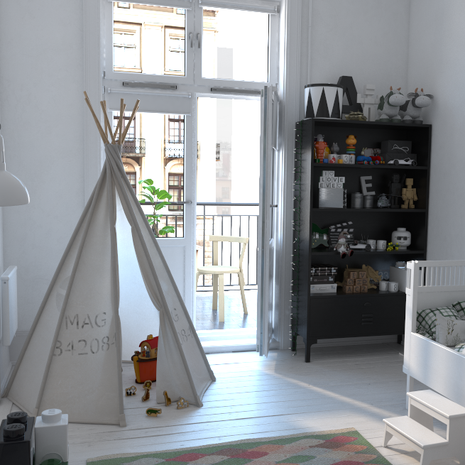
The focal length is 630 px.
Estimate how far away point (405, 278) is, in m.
4.637
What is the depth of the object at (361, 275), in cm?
468.6
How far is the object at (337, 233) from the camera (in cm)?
464.7
